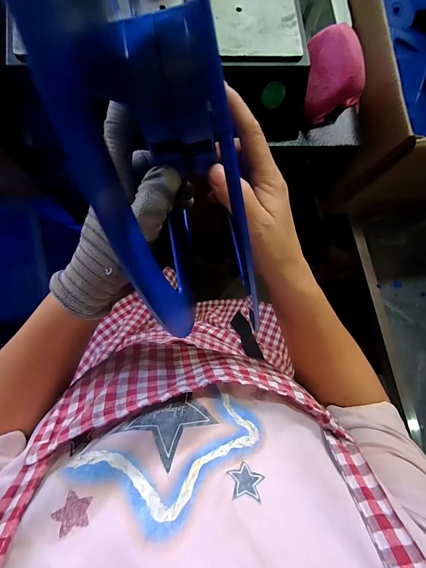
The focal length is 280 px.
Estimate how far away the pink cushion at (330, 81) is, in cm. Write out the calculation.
Opposite edges: (332, 24), (326, 121)
Actual size ≈ 14.7 cm
Apparent size = √((332 − 326)² + (121 − 24)²) = 97 px
Distance = focal length × actual size / apparent size = 280 × 14.7 / 97 = 42.4 cm
